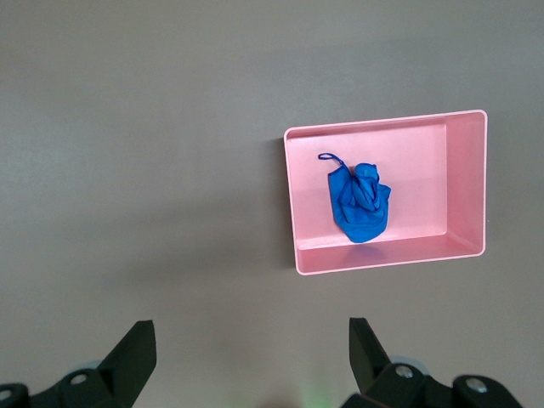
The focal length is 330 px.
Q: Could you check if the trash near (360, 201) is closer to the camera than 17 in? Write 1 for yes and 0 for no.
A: 0
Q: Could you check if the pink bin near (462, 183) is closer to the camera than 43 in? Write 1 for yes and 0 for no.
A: 1
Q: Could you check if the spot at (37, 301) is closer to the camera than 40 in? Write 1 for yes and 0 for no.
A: 1
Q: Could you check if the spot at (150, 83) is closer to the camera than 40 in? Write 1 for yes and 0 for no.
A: 1
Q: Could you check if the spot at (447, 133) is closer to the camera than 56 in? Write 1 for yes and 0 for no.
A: 1
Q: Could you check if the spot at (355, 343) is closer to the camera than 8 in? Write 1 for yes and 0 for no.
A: 1
